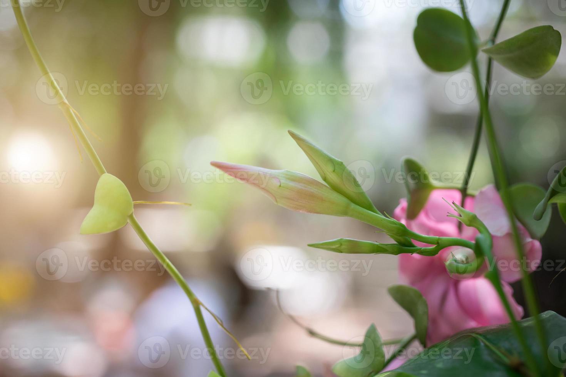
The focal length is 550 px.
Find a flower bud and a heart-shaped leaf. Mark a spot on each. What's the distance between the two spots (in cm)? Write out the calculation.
Flower bud: at (291, 189), depth ≈ 18.8 cm
Heart-shaped leaf: at (528, 51), depth ≈ 18.9 cm
Offset across the image ≈ 9.4 cm
Depth offset = 18.9 - 18.8 = 0.1 cm
Straight-line distance = sqrt(offset across the image^2 + depth offset^2) = sqrt(9.4^2 + 0.1^2) = 9.4 cm
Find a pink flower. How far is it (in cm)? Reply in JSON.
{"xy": [476, 288], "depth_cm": 21.3}
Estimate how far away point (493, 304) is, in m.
0.210
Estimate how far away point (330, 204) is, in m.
0.186
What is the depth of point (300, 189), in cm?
18.8
